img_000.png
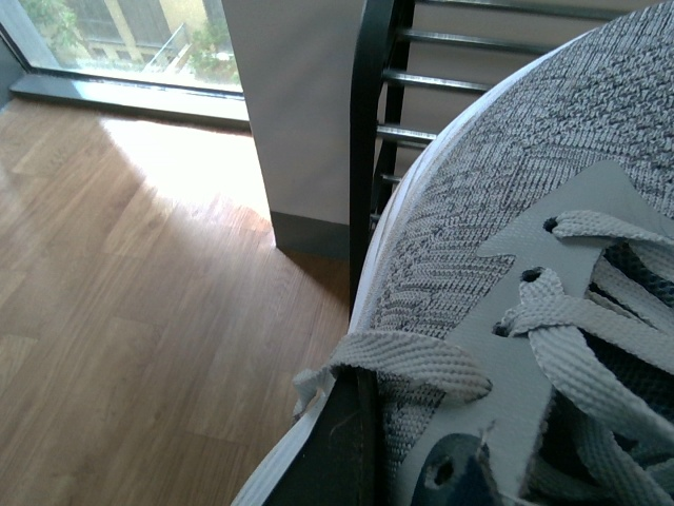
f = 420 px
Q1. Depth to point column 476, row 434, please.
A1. About 6.6 centimeters.

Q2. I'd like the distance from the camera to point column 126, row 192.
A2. About 97.5 centimeters.

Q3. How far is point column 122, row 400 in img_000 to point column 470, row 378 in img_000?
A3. About 77.0 centimeters.

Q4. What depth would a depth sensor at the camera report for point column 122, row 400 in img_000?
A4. About 70.1 centimeters.

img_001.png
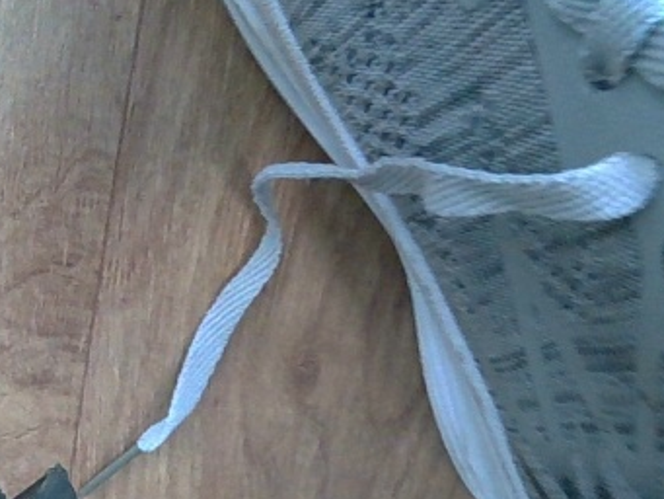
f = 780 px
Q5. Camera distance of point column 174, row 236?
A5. About 18.3 centimeters.

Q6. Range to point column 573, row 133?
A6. About 10.5 centimeters.

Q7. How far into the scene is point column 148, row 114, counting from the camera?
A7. About 17.5 centimeters.

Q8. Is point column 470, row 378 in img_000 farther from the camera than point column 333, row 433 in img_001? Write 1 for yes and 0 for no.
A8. 0

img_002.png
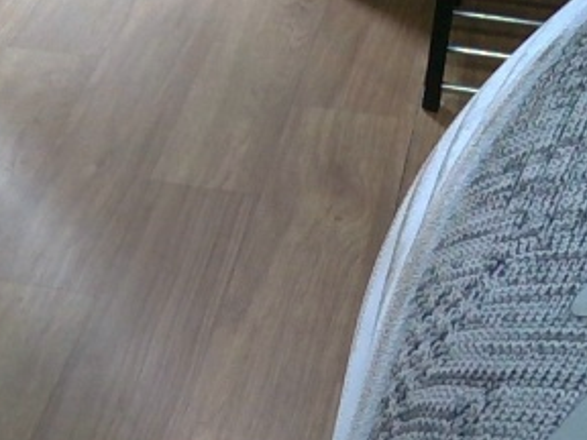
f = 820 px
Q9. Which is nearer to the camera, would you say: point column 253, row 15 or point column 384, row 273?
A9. Point column 384, row 273.

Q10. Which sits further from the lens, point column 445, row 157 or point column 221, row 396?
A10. Point column 221, row 396.

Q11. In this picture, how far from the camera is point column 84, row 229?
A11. About 73.9 centimeters.

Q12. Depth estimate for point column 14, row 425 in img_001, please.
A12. About 18.6 centimeters.

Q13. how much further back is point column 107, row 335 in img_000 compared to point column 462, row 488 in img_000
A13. About 70.7 centimeters.

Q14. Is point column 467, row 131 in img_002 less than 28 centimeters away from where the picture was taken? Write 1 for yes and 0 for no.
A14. 1

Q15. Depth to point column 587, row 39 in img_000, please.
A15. About 13.1 centimeters.

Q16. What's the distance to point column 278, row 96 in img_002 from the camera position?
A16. About 86.1 centimeters.

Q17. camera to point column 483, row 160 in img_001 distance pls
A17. About 12.0 centimeters.

